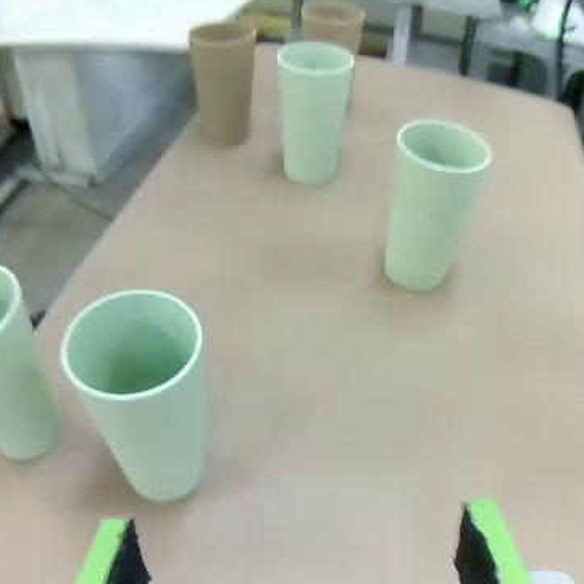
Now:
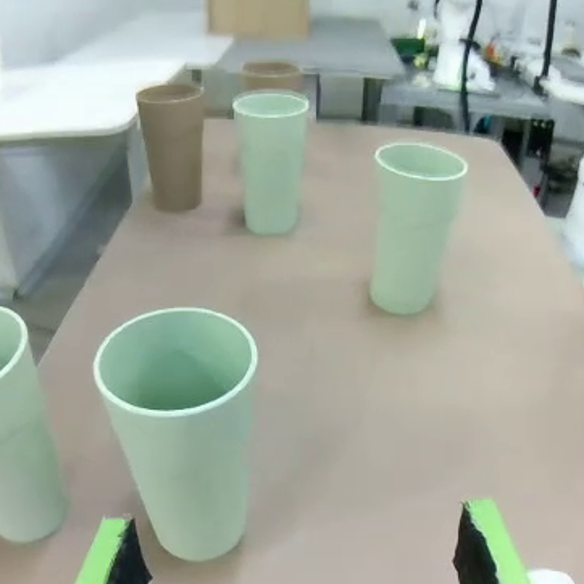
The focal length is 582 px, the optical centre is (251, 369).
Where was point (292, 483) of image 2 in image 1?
[257, 443]
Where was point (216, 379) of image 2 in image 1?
[182, 354]
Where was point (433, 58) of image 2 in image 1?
[535, 2]
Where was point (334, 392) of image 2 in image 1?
[320, 361]
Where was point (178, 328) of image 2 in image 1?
[150, 307]
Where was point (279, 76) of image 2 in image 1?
[340, 23]
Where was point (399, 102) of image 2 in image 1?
[494, 42]
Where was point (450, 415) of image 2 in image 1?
[424, 403]
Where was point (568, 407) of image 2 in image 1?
[547, 416]
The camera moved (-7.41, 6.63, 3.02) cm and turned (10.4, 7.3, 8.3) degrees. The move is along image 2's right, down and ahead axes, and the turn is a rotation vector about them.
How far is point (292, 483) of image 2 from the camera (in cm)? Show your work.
Same point in image 1: (257, 443)
Lens distortion: small
Corrected for the turn = (257, 443) rotated by (-10.4, -7.3, -8.3) degrees = (200, 558)
Parallax in x = 200 - 292 = -92 px
Pixels from centre = 200 - 251 = -51 px
Depth = (focal length * move right - pixels from centre * move ahead) / parallax = (582 * (-7.41) - (-51) * 3.02) / (-92) = (-4312.62 - (-154.02)) / (-92) = -4158.6 / (-92) = 45.2 cm
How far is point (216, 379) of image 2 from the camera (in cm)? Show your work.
Same point in image 1: (182, 354)
Lens distortion: small
Corrected for the turn = (182, 354) rotated by (-10.4, -7.3, -8.3) degrees = (110, 477)
Parallax in x = 110 - 216 = -106 px
Pixels from centre = 110 - 251 = -141 px
Depth = (focal length * move right - pixels from centre * move ahead) / parallax = (582 * (-7.41) - (-141) * 3.02) / (-106) = (-4312.62 - (-425.82)) / (-106) = -3886.8 / (-106) = 36.7 cm
